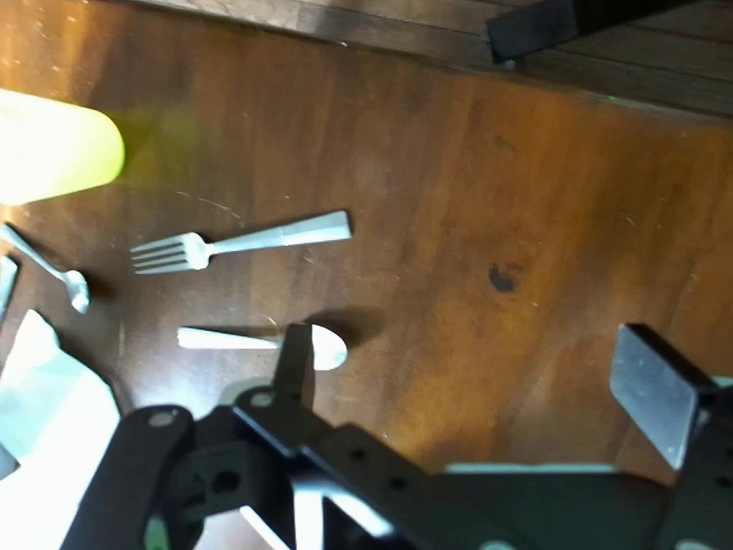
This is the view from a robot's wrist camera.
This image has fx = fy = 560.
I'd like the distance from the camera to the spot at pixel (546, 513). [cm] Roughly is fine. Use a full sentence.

The z-distance from the camera to the spot at pixel (546, 513) is 9cm.

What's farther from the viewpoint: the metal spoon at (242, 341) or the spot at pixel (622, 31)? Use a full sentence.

Looking at the metal spoon at (242, 341) and the spot at pixel (622, 31), the one further back is the spot at pixel (622, 31).

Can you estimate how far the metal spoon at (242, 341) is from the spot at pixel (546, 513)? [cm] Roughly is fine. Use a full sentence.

The straight-line distance between the spot at pixel (546, 513) and the metal spoon at (242, 341) is 39cm.

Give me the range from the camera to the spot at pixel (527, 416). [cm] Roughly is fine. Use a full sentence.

Seen from the camera, the spot at pixel (527, 416) lies at a depth of 37cm.

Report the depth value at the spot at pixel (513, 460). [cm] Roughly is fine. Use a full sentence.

The distance from the camera to the spot at pixel (513, 460) comes out to 38cm.

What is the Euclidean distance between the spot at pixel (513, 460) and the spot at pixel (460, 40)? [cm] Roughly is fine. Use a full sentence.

A straight line from the spot at pixel (513, 460) to the spot at pixel (460, 40) would be 95cm long.

